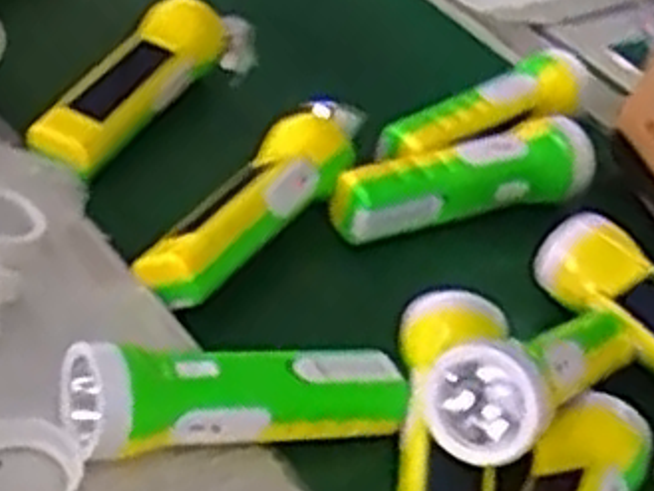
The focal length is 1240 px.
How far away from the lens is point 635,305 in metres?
0.649

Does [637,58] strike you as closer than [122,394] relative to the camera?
No

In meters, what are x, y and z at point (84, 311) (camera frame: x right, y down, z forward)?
(-0.119, 0.032, 0.601)

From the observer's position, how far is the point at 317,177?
66.2cm

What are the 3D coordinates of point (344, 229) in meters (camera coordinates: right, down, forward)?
(0.009, -0.009, 0.697)

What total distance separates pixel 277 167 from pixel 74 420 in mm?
193

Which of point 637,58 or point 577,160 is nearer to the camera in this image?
point 577,160

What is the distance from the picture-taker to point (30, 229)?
60.6 centimetres

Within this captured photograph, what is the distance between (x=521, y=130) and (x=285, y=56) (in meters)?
0.377

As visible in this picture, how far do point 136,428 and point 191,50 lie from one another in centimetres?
27.9

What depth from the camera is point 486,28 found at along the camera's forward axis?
85.8 cm

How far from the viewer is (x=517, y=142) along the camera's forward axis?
71.2 cm

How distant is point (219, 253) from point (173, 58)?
0.139 meters

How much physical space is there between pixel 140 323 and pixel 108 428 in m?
0.101

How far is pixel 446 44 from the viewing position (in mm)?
867

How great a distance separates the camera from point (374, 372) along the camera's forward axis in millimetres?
587

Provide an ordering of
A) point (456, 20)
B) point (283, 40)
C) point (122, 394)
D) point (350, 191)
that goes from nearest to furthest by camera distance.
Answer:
1. point (122, 394)
2. point (350, 191)
3. point (456, 20)
4. point (283, 40)

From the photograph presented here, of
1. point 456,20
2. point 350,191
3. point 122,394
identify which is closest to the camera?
point 122,394

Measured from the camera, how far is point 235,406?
54.3cm

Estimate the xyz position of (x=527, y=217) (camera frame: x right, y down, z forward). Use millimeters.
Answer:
(116, -15, 740)

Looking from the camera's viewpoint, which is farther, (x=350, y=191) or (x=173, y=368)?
(x=350, y=191)

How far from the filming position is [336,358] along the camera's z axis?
586mm
